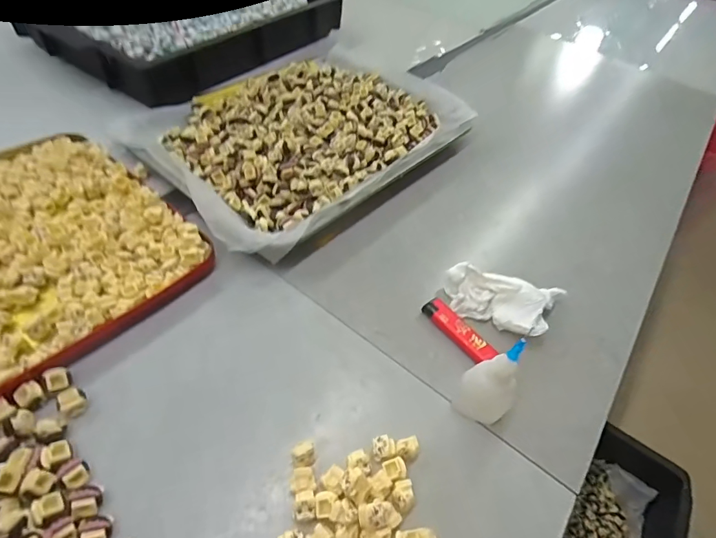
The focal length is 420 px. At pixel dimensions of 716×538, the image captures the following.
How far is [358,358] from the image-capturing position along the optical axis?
1.047 ft

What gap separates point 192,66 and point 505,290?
1.469 ft

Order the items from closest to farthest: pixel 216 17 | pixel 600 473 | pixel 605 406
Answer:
pixel 605 406, pixel 216 17, pixel 600 473

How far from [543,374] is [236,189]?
12.51 inches

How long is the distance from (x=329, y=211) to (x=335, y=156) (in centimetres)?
8.3

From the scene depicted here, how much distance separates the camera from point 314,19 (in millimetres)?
650

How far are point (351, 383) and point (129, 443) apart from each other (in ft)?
0.480

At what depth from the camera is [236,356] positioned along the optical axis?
0.310 m

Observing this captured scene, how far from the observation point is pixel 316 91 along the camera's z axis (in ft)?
1.750

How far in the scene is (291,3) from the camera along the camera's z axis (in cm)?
65.6

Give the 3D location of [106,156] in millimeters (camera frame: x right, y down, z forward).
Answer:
(-248, -111, 412)

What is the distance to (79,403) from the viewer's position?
266 millimetres

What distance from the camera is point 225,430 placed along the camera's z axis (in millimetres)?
274

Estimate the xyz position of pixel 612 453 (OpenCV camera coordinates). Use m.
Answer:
(0.550, 0.399, 0.903)

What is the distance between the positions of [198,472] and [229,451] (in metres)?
0.020

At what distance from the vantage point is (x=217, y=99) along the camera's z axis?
1.628ft

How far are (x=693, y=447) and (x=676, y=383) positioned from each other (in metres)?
0.165

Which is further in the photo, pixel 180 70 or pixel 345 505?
pixel 180 70

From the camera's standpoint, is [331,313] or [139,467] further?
[331,313]

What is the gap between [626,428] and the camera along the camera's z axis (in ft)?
3.805

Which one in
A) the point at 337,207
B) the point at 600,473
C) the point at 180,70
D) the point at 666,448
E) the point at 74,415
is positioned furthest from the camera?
the point at 666,448

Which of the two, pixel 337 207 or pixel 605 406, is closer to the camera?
pixel 605 406

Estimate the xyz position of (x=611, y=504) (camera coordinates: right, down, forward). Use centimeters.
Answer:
(51.7, 48.0, 85.2)
